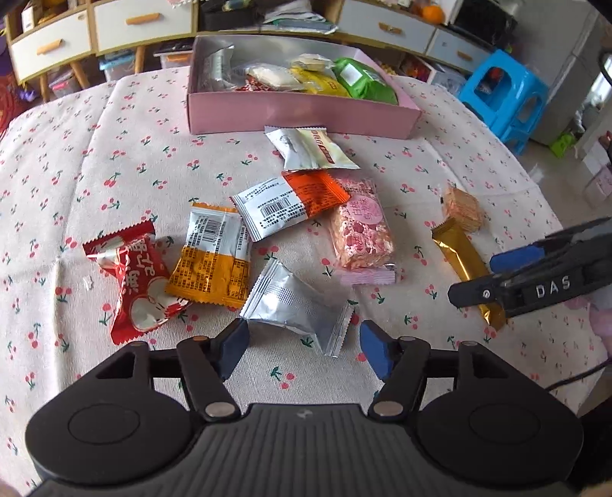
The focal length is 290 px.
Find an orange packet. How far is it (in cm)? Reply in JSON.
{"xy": [210, 260], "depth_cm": 16.5}
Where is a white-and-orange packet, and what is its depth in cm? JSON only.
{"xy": [290, 206], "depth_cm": 18.9}
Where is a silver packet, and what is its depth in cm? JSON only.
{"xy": [294, 301], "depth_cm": 15.1}
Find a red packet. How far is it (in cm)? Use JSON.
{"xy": [134, 282], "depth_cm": 13.6}
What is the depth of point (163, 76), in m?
0.291
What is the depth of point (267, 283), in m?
0.157
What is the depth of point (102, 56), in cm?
66.5
